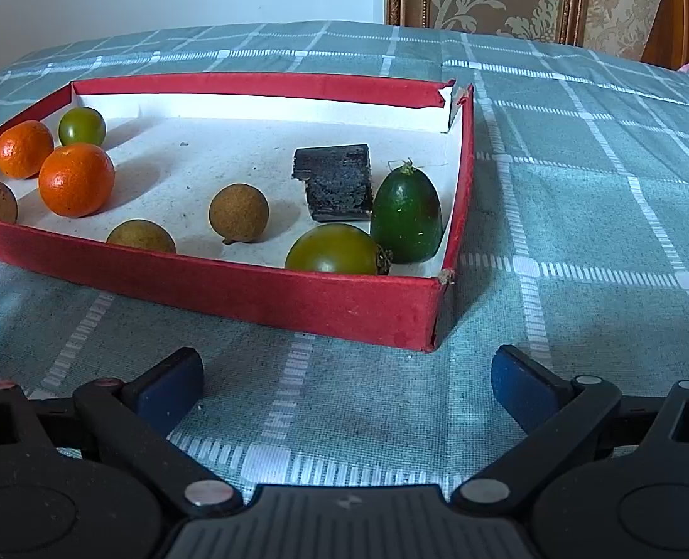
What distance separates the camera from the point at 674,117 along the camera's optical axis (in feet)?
1.194

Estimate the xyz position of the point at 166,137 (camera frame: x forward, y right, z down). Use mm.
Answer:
(300, -125, -97)

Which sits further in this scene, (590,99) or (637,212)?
(590,99)

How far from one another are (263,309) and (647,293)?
171 millimetres

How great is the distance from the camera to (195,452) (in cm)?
13.5

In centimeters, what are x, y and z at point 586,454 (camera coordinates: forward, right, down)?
(7.1, 4.2, 3.2)

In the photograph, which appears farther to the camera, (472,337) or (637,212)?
(637,212)

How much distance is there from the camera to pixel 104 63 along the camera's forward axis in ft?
1.600

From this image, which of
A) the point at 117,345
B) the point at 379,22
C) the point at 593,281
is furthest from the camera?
the point at 379,22

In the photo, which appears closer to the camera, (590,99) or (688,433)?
(688,433)

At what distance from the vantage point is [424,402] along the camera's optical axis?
15.1 cm

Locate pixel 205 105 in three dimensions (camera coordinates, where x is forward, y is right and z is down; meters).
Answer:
(0.317, -0.103, -0.127)

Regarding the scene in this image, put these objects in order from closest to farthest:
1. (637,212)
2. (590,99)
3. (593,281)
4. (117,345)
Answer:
(117,345)
(593,281)
(637,212)
(590,99)

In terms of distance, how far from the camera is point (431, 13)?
2.463ft

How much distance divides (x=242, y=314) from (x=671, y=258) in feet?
0.702

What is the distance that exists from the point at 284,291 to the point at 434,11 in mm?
794

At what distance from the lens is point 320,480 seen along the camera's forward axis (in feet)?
0.429

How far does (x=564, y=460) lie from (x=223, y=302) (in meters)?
0.131

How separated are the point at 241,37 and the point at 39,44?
0.615 meters

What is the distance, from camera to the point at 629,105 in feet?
1.230

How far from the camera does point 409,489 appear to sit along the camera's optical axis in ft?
0.195

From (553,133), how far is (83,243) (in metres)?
0.313

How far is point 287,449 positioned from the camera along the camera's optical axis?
0.138 meters
